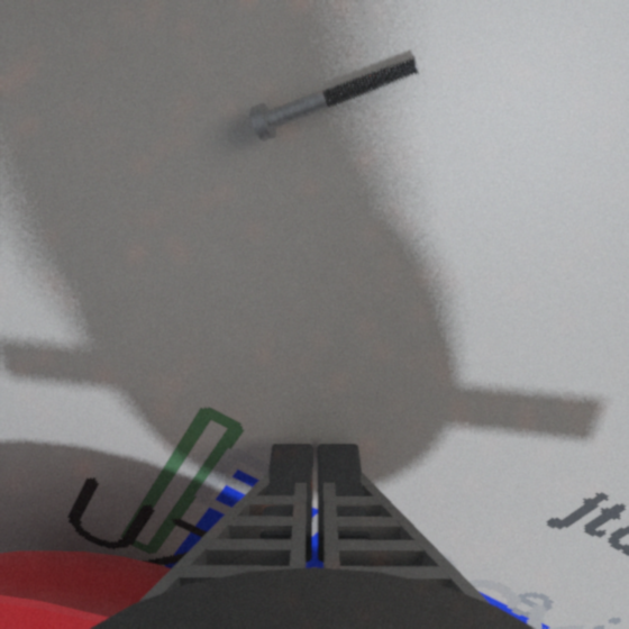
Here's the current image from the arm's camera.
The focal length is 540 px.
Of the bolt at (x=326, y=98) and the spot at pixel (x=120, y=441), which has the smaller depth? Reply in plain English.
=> Comparing the bolt at (x=326, y=98) and the spot at pixel (x=120, y=441), the smaller distance from the camera belongs to the bolt at (x=326, y=98).
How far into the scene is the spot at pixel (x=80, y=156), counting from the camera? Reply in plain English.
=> Seen from the camera, the spot at pixel (x=80, y=156) lies at a depth of 9.9 cm.
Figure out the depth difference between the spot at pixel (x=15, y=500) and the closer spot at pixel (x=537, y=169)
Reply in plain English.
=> With the spot at pixel (x=537, y=169) set to zero depth, the spot at pixel (x=15, y=500) sits at 6.9 cm.
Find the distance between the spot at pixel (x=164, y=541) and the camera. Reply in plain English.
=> Along the camera's viewing axis, the spot at pixel (x=164, y=541) is 15.8 cm out.
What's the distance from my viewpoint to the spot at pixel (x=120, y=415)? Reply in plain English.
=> In camera coordinates, the spot at pixel (x=120, y=415) has a depth of 13.2 cm.
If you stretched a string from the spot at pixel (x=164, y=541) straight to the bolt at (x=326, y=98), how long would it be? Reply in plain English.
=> The real-world distance between the spot at pixel (x=164, y=541) and the bolt at (x=326, y=98) is approximately 13.3 cm.
